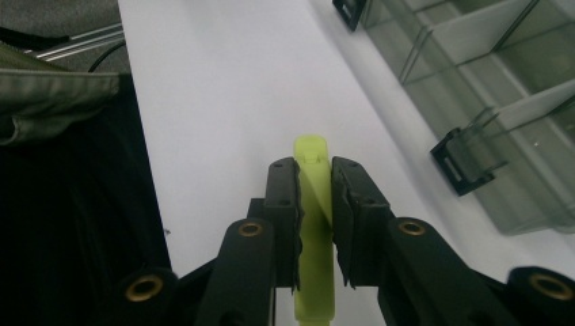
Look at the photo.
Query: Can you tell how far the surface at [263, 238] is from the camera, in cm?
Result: 6.4cm
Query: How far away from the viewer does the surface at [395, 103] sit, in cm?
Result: 16.8cm
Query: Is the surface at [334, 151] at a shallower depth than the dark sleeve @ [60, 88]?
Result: yes
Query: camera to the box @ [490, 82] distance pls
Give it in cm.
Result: 17.0cm
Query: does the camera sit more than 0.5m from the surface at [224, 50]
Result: no
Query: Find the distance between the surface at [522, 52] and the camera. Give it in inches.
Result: 6.4in
